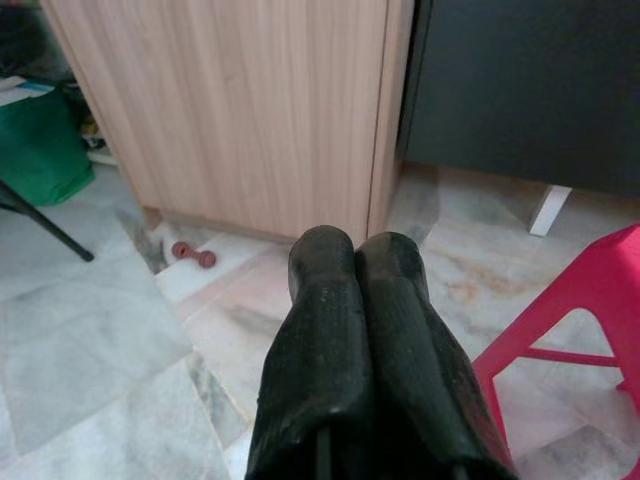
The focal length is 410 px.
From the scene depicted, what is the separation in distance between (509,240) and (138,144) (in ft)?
2.865

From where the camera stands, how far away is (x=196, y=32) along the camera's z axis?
616 mm

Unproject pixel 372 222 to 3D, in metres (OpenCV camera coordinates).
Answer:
(0.102, -0.035, 0.794)

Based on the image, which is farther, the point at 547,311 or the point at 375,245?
the point at 547,311

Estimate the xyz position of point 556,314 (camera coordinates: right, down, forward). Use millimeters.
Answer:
(277, 87, 472)

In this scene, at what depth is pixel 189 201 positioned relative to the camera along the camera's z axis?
91.5 centimetres

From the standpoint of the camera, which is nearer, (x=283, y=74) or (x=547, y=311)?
(x=547, y=311)

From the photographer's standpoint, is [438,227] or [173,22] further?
[438,227]

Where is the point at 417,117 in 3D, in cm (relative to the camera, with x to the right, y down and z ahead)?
(18.9, -23.8, 78.8)

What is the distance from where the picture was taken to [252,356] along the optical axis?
79.7cm

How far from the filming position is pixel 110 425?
707 mm

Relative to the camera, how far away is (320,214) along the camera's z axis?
820 mm

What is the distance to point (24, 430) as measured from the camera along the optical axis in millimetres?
705

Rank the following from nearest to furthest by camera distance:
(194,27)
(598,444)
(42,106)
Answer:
(194,27) → (598,444) → (42,106)

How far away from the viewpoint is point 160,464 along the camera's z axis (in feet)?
2.175

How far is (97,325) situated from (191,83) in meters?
0.530

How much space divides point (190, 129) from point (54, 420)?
0.573 meters

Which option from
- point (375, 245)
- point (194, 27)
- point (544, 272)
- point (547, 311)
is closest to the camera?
point (375, 245)

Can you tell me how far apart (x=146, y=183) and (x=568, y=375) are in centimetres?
95.0

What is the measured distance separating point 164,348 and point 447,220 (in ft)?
2.405

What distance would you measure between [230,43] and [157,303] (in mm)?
555

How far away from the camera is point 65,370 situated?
78.0 centimetres

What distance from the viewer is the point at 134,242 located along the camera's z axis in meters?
1.008
